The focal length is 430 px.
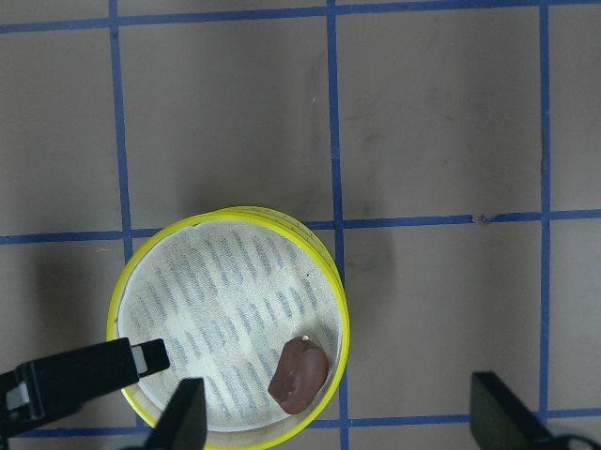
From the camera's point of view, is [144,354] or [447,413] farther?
[447,413]

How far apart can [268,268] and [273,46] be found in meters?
0.250

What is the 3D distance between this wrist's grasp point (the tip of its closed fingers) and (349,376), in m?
0.378

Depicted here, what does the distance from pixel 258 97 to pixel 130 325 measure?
10.85 inches

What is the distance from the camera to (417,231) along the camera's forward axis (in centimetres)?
50.0

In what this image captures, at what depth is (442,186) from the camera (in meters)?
0.496

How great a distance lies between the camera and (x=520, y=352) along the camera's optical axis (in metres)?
0.511

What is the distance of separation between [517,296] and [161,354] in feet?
1.329

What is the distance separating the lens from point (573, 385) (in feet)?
1.685

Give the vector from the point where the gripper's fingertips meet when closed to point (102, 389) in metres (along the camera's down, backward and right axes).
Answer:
(0.031, -0.075, -0.121)

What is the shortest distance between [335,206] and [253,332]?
0.556 feet

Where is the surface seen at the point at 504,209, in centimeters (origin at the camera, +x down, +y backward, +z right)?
(-1.4, -49.8, 22.8)

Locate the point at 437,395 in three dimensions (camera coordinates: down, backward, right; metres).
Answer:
(0.206, -0.516, 0.156)

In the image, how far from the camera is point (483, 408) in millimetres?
135

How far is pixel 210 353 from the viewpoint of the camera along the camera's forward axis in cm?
42.5

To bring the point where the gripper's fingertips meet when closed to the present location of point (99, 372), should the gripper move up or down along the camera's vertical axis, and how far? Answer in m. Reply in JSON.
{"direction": "down", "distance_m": 0.022}

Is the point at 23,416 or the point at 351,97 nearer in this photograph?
the point at 23,416

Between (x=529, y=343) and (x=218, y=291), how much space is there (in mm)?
367

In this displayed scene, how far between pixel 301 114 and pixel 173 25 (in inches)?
6.84

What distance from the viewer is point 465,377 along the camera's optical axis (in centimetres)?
51.4

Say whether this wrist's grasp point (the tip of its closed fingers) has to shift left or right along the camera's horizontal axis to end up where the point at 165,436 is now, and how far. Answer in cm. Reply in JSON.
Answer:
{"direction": "left", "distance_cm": 4.6}

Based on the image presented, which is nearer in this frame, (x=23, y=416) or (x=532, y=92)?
(x=23, y=416)

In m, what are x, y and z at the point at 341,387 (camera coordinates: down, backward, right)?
(0.197, -0.516, 0.042)

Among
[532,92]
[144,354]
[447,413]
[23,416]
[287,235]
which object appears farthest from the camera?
[447,413]

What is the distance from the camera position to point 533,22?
0.480 metres

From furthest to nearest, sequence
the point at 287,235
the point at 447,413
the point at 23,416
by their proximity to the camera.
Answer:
the point at 447,413
the point at 287,235
the point at 23,416

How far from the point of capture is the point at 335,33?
1.583ft
